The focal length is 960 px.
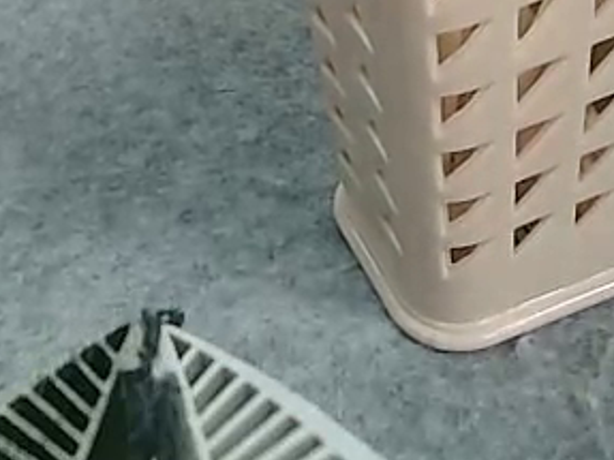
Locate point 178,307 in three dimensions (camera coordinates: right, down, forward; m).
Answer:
(-0.037, 0.022, 0.277)

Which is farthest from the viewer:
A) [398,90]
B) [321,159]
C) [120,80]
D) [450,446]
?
[120,80]

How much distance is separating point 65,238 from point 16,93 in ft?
0.29

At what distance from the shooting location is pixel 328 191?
299 mm

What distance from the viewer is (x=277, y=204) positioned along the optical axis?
11.78 inches

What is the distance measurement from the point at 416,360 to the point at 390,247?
3.1 centimetres

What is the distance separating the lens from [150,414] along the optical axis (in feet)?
0.41

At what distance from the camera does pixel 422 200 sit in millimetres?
221

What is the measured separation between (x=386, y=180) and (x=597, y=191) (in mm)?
49

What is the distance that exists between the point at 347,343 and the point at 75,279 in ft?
0.29

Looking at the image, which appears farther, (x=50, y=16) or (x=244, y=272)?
(x=50, y=16)

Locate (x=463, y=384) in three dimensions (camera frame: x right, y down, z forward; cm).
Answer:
(3.8, 3.8, 24.8)

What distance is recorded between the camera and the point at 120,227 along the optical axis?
0.992 ft

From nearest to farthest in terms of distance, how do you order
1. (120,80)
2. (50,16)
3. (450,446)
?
(450,446), (120,80), (50,16)

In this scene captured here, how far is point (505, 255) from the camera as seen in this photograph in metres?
0.24

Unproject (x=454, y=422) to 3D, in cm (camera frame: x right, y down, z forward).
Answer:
(3.5, 4.6, 24.1)

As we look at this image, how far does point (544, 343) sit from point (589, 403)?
19 millimetres

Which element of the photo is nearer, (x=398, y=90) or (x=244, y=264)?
(x=398, y=90)

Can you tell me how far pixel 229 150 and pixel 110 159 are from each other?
0.04 meters

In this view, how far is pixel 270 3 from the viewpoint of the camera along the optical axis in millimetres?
374

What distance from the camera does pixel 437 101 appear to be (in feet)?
0.65

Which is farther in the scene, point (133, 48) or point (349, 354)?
point (133, 48)

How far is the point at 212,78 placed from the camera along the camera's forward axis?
1.140 ft
